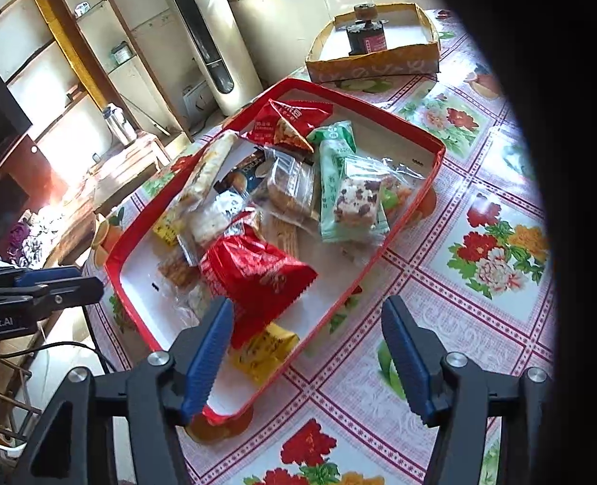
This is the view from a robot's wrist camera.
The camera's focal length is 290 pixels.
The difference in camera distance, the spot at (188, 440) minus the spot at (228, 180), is -87 millimeters.
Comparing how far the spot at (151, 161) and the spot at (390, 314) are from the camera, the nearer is the spot at (390, 314).
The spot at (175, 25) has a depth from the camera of 1556 millimeters.
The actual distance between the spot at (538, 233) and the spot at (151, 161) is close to 1270 millimeters.
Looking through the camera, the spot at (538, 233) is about 202 millimeters away.
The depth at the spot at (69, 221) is 1123 millimeters.
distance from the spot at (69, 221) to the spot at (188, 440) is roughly 1424 millimeters
